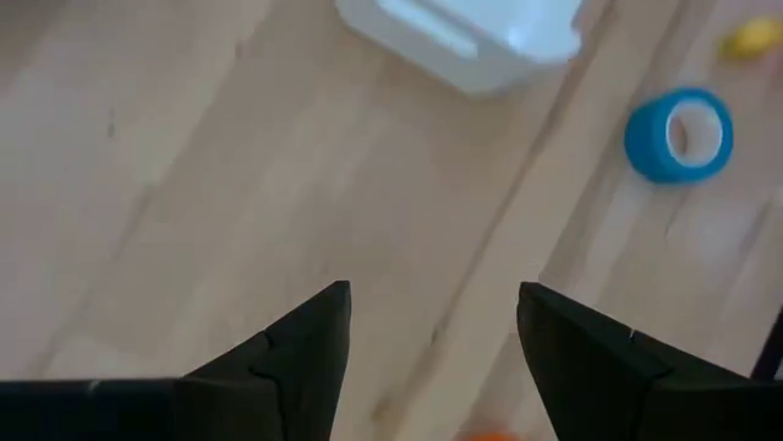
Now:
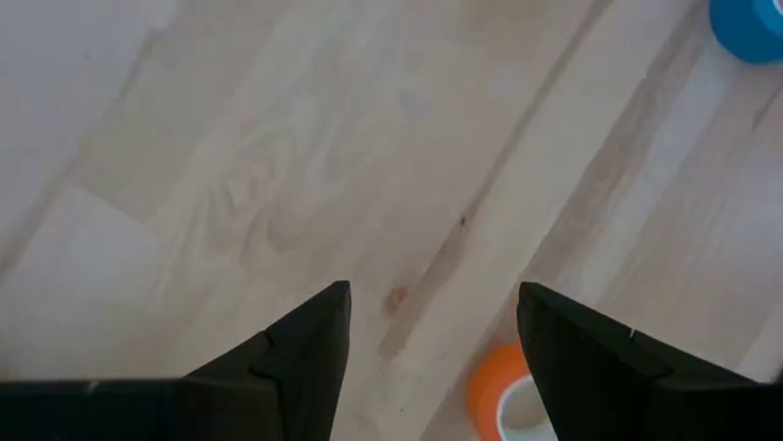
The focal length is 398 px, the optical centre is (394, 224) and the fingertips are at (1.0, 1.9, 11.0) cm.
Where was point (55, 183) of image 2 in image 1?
[59, 331]
